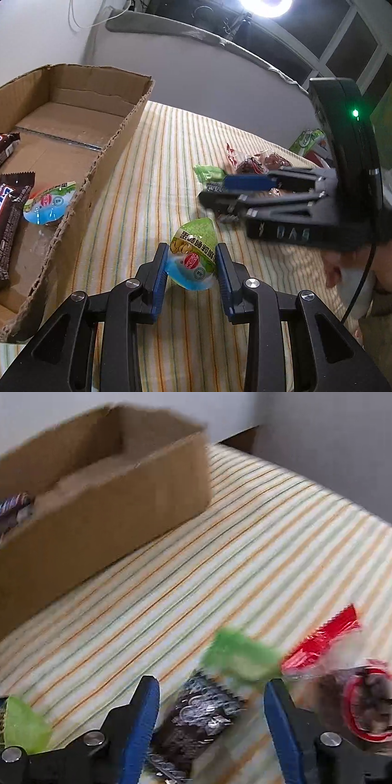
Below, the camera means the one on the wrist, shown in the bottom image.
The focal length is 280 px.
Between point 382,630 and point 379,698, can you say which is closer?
point 379,698

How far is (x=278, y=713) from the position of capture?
0.086m

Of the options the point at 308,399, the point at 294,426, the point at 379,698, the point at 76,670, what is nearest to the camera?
the point at 379,698

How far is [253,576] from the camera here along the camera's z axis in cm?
16.6

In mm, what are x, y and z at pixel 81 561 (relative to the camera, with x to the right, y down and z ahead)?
(-68, -16, 159)

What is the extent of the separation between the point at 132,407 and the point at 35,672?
233 mm

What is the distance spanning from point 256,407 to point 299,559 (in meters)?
0.597

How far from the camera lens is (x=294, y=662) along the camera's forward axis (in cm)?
11.5

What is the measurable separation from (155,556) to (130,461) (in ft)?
0.464

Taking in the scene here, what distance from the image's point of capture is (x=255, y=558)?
0.174 meters

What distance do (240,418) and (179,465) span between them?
21.22 inches

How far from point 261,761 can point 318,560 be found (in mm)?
124

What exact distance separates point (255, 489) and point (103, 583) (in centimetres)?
13.7

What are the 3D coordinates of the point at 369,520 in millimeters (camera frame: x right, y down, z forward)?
(134, -55, 188)

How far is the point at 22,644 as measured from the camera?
151 mm

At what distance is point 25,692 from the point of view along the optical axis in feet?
0.433

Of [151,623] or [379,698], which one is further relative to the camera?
[151,623]

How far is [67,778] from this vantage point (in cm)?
5.9

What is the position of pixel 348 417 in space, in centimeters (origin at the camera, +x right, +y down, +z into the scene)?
(31.8, -37.7, 46.6)

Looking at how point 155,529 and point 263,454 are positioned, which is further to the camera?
point 263,454

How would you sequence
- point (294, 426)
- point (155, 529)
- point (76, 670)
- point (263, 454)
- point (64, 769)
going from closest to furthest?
1. point (64, 769)
2. point (76, 670)
3. point (155, 529)
4. point (294, 426)
5. point (263, 454)

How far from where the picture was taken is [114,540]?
0.542 feet

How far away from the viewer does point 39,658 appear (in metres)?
0.144
